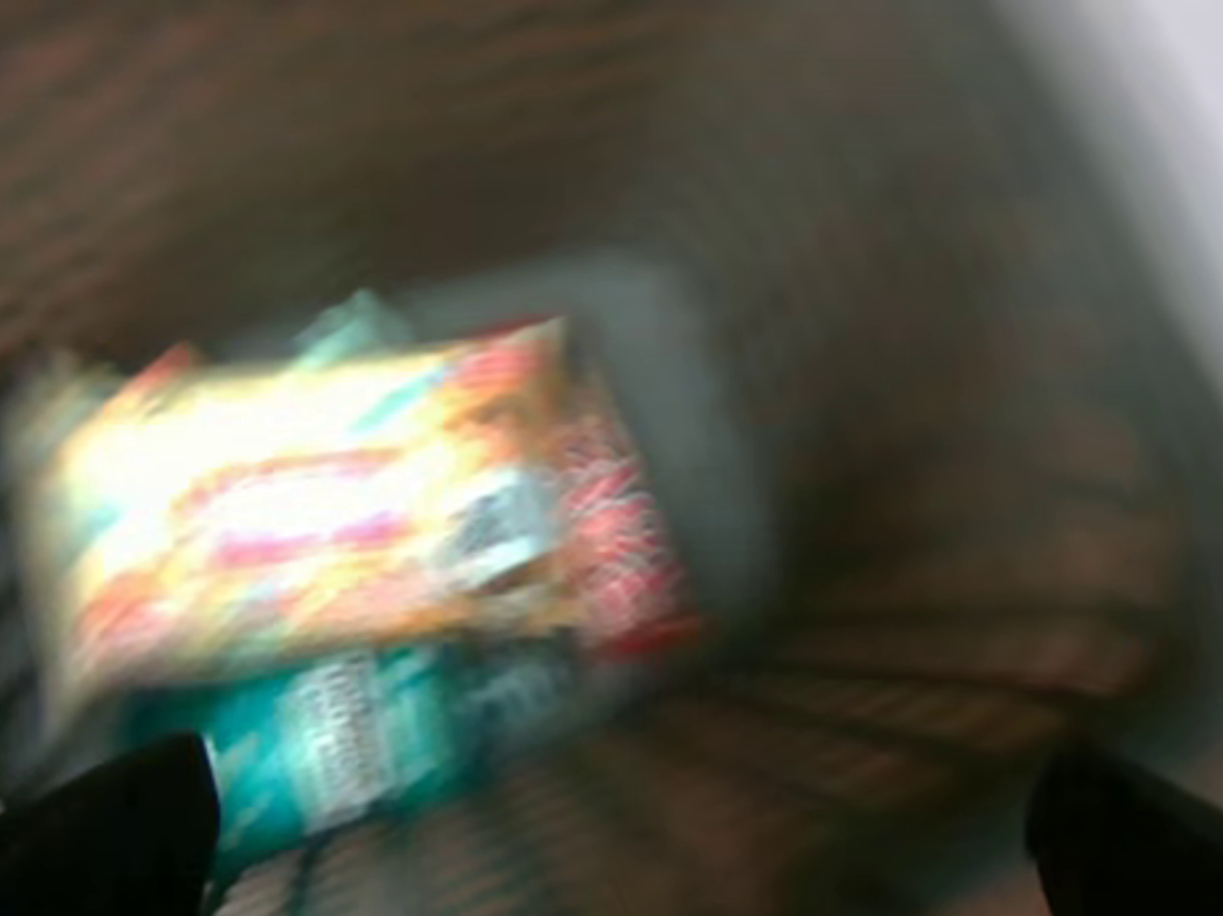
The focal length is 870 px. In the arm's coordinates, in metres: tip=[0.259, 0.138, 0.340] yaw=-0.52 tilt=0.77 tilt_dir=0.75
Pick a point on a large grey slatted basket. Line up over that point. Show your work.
Large grey slatted basket: pixel (110, 181)
Going straight down, the gripper lands at: (421, 737)
Offset right in the image: about -0.118 m
Offset up in the image: about 0.172 m
Image right, in the arm's axes = (cos(yaw), sin(yaw)) = (cos(-0.52), sin(-0.52)) = (0.868, -0.497)
Image up, in the arm's axes = (-sin(yaw), cos(yaw)) = (0.497, 0.868)
Move = offset right * image right + offset up * image up = -0.118 * (0.868, -0.497) + 0.172 * (0.497, 0.868) = (-0.017, 0.208) m
New position = tip + move = (0.259, 0.138) + (-0.017, 0.208) = (0.242, 0.346) m
Distance to move = sqrt((-0.017)^2 + 0.208^2) = 0.209 m
Lined up already (within 0.02 m)? 0.209 >= 0.02, so no
